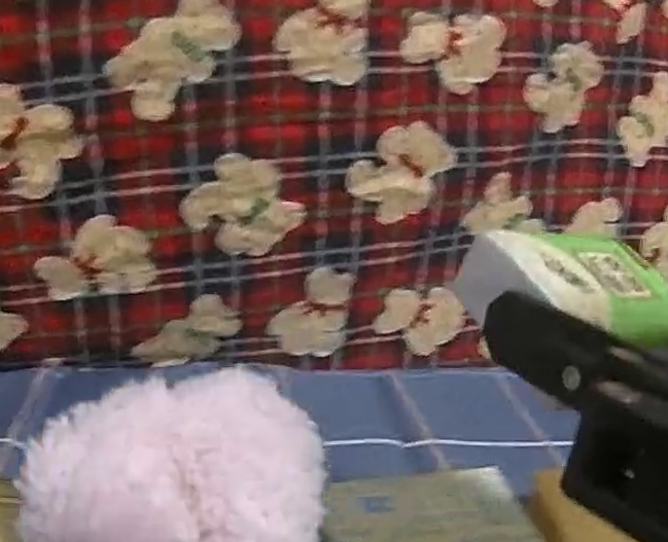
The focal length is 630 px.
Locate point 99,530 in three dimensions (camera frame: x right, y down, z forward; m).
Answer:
(-0.036, 0.039, 0.085)

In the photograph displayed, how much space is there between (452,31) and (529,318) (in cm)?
31.3

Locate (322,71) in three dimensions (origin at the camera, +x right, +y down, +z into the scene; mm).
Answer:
(-3, -127, 386)

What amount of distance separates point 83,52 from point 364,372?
302 millimetres

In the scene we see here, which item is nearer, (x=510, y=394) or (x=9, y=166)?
(x=9, y=166)

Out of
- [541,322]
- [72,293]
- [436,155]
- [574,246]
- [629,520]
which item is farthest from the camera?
[436,155]

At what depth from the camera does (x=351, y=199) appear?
0.427 m

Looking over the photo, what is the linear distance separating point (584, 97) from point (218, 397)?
43.5cm

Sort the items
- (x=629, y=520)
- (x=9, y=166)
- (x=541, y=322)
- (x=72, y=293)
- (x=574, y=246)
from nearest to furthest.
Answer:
(x=629, y=520)
(x=541, y=322)
(x=574, y=246)
(x=9, y=166)
(x=72, y=293)

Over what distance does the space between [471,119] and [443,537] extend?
294 millimetres

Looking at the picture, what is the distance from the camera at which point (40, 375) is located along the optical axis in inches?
15.94

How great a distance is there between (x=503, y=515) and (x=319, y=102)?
0.877 feet

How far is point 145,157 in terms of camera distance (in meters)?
0.375

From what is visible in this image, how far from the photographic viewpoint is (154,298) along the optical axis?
415 mm

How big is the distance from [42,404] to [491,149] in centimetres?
35.8

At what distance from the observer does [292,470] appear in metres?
0.106

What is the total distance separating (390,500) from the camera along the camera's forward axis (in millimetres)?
248

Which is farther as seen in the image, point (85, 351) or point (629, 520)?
point (85, 351)

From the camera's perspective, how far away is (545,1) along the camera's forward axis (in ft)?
1.346

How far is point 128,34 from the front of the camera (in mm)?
340

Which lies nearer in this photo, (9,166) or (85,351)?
(9,166)

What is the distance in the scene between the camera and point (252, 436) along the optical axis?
0.106 m

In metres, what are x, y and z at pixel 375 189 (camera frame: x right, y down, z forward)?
(0.029, -0.056, 0.428)
